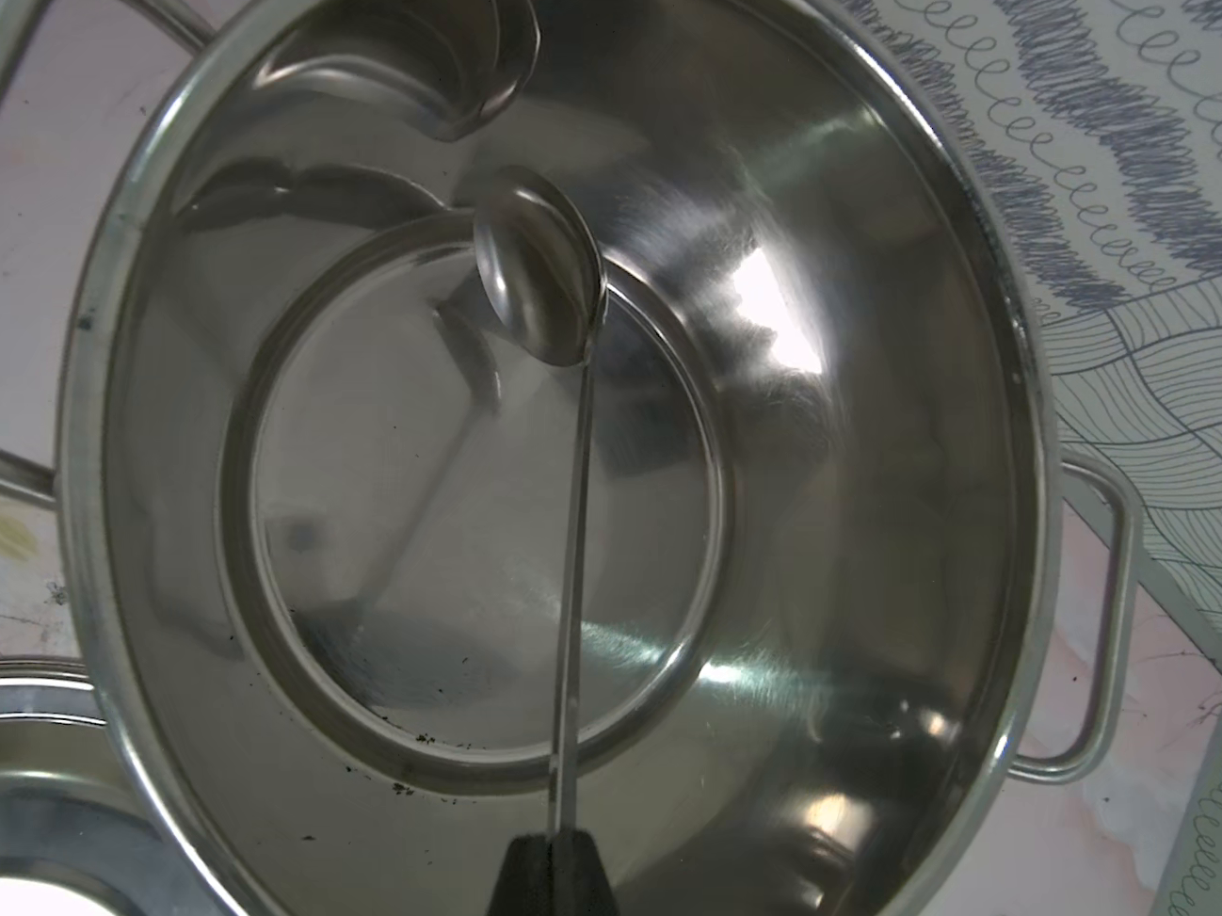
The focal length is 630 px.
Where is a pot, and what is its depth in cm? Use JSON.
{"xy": [304, 489], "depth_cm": 28.3}
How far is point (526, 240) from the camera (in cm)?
23.3
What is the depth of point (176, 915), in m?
0.254
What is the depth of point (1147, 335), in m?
0.361
